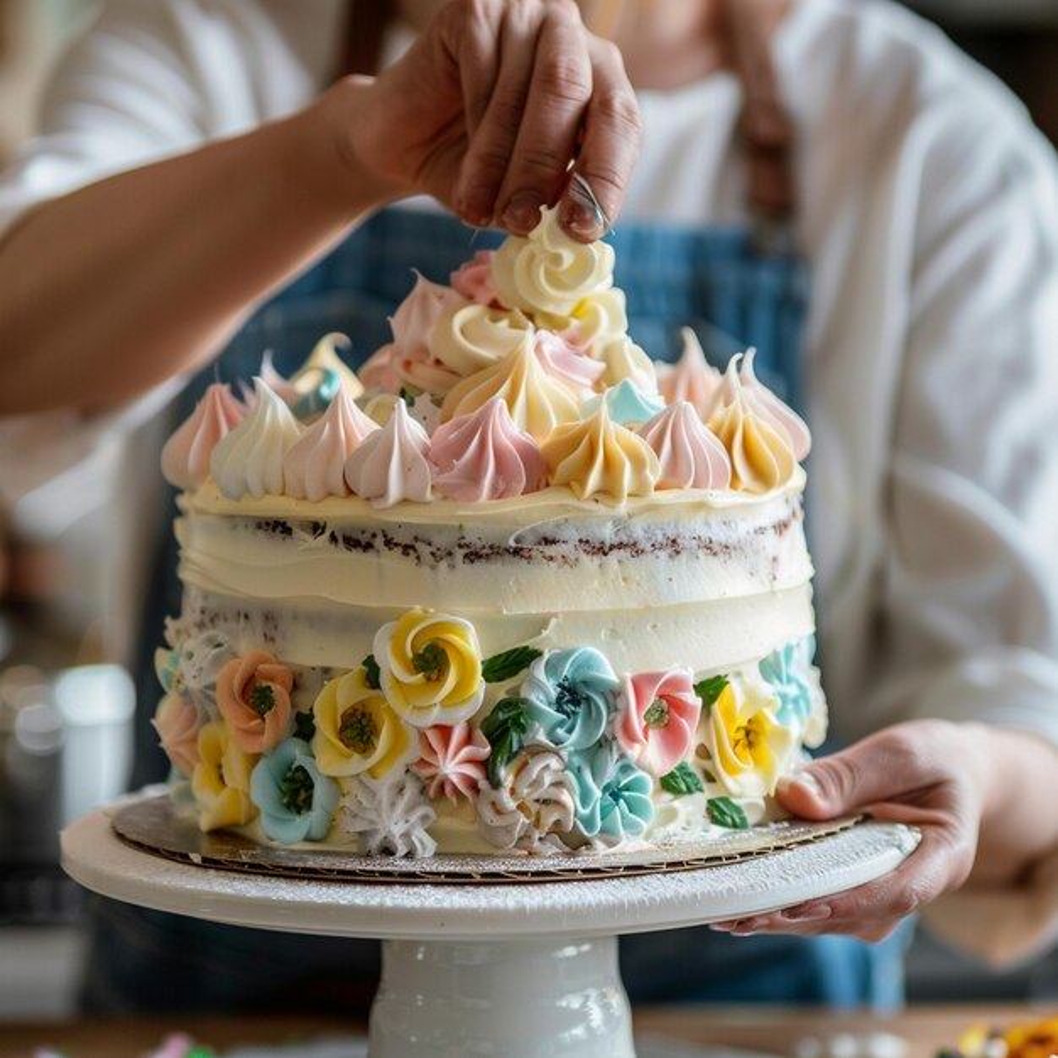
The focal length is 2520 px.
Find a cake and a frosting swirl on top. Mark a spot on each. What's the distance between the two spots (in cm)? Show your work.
Cake: at (490, 582), depth ~ 81.8 cm
Frosting swirl on top: at (516, 392), depth ~ 84.6 cm
Difference in the image plane ~ 6.3 cm
Depth difference = 84.6 - 81.8 = 2.8 cm
Total distance = sqrt(difference in the image plane**2 + depth difference**2) = sqrt(6.3**2 + 2.8**2) = 6.9 cm
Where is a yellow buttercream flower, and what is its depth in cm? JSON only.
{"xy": [747, 739], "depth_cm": 85.9}
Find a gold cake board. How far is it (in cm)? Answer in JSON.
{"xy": [448, 871], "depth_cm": 78.3}
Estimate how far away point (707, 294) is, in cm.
124.6
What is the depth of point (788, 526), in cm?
88.1
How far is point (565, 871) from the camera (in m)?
0.782
